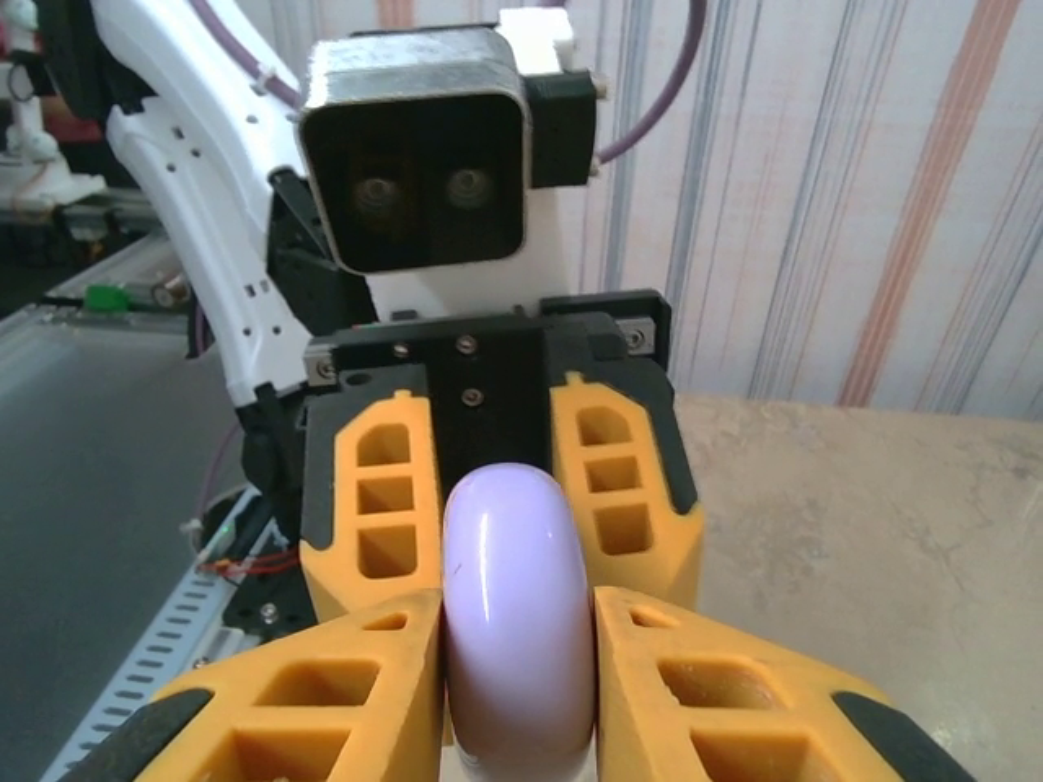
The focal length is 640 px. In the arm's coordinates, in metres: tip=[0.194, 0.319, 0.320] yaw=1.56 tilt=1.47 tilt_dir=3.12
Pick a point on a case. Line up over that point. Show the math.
Case: at (519, 619)
Spot straight below the gripper: (522, 618)
Offset right in the picture ≈ -0.001 m
Offset up in the picture ≈ -0.010 m
Picture right, in the arm's axes = (cos(yaw), sin(yaw)) = (cos(1.56), sin(1.56)) = (0.011, 1.000)
Picture up, in the arm's axes = (-sin(yaw), cos(yaw)) = (-1.000, 0.011)
Move = offset right × picture right + offset up × picture up = -0.001 × (0.011, 1.000) + (-0.010) × (-1.000, 0.011) = (0.010, -0.001) m
New position = tip + move = (0.194, 0.319) + (0.010, -0.001) = (0.204, 0.318) m
Length of the move = √(0.010² + (-0.001)²) = 0.010 m
Lined up already (within 0.02 m)? 0.010 < 0.02, so yes
